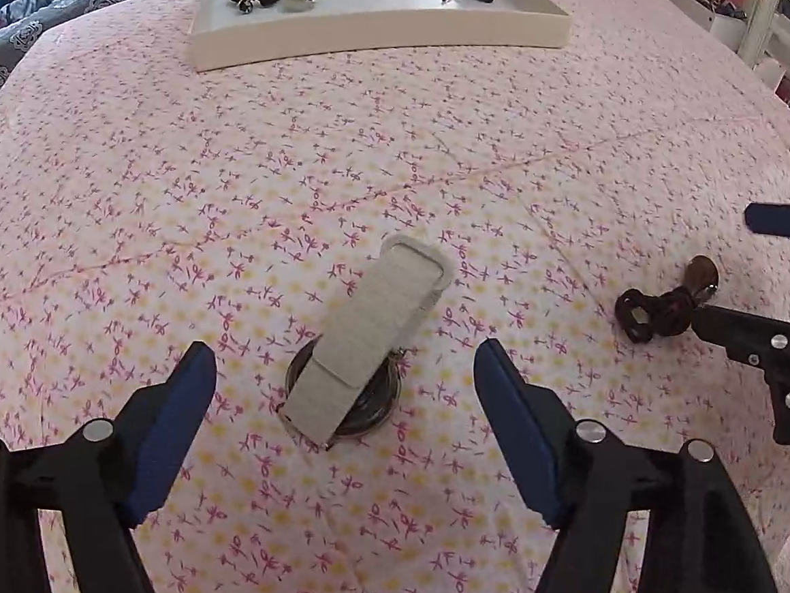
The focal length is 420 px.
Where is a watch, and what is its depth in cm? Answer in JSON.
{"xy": [366, 337], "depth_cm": 13.4}
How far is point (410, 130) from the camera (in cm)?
24.9
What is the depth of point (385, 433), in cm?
14.6
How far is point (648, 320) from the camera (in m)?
0.163
